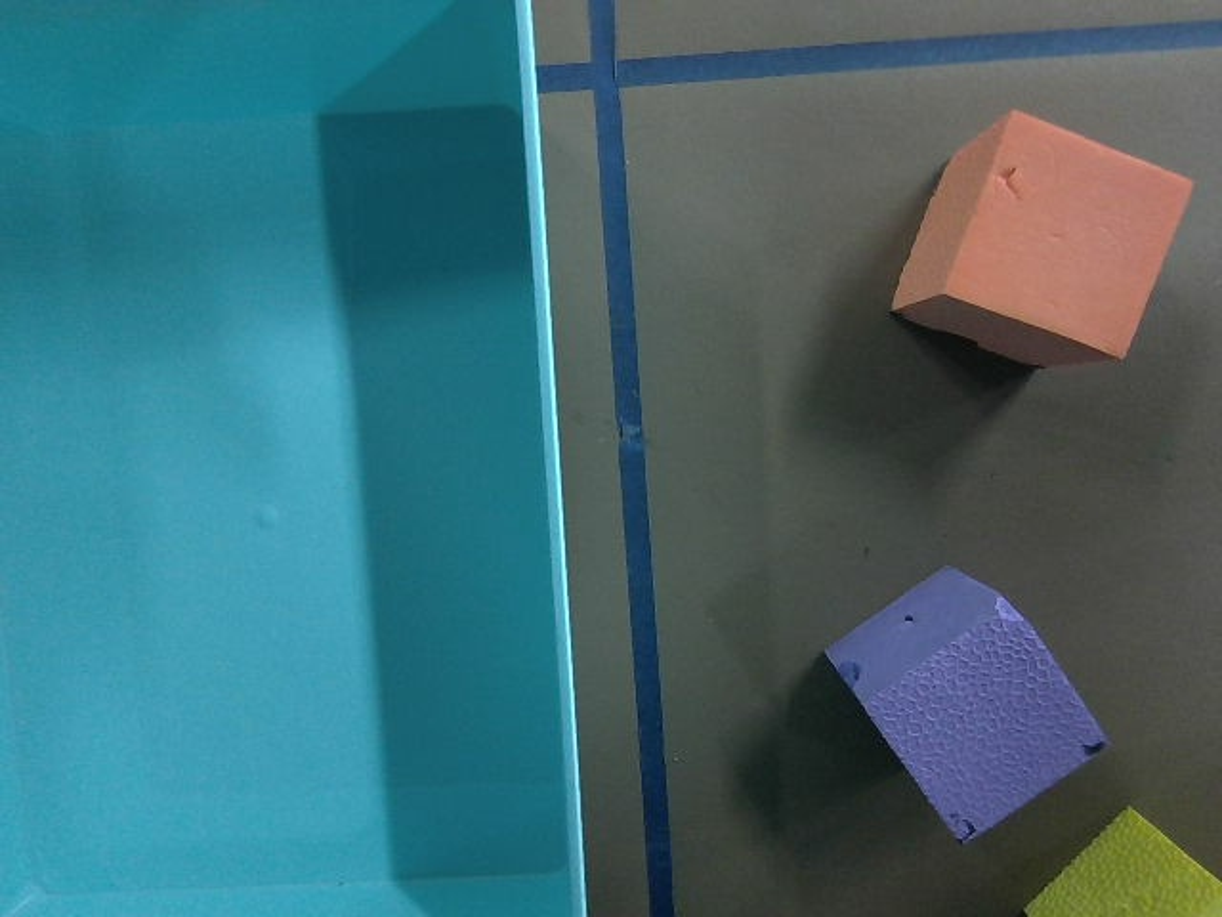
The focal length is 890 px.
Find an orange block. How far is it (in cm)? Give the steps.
Position in the image: (1045, 234)
Endpoints: (930, 201), (1150, 289)
Size in the image = √((1150 − 930)² + (289 − 201)²) = 237 px
Physical size ≈ 8.0 cm
Depth = focal length × physical size ÷ size in the image = 890 × 8.0 ÷ 237 = 30.0 cm
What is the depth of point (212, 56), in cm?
28.1
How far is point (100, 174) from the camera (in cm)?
33.5
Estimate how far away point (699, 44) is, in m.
0.33
